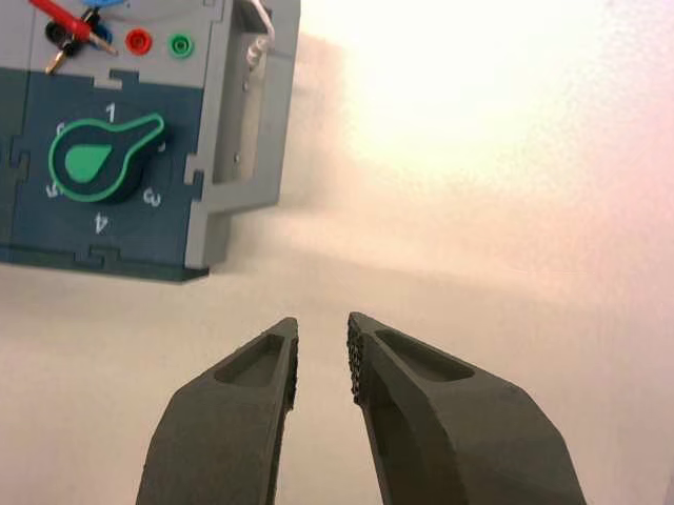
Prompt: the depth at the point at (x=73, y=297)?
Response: 32.6 centimetres

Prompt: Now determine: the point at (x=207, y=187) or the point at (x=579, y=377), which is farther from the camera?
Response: The point at (x=579, y=377)

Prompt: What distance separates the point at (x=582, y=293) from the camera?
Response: 35.6 centimetres

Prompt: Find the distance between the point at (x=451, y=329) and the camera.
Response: 34.9 centimetres

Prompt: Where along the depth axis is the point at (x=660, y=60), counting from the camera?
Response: 35.9 centimetres

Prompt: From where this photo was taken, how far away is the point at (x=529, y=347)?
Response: 35.4 centimetres

